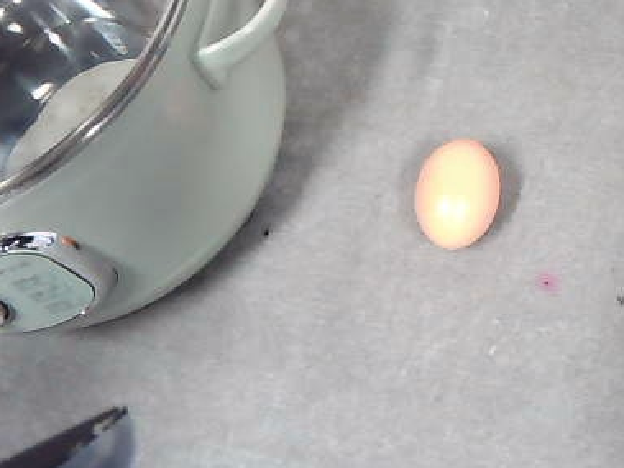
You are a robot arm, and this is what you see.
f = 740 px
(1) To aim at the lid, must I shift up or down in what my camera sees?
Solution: Up
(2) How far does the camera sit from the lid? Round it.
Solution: 41 centimetres
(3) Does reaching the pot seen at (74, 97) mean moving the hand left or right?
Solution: Left
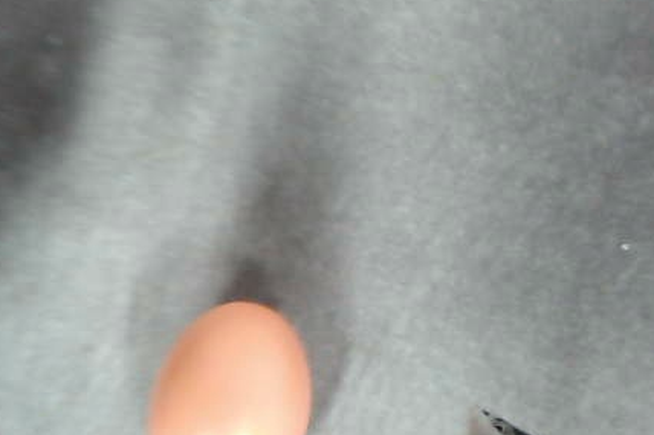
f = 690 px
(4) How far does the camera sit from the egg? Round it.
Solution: 17 centimetres
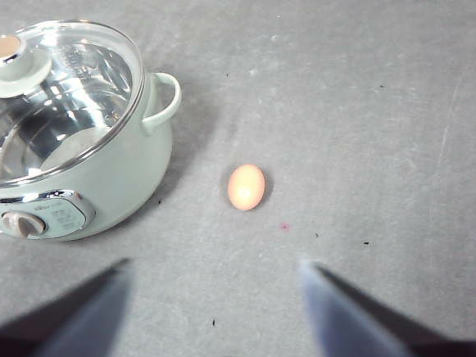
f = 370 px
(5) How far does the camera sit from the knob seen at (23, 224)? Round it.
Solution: 36 centimetres
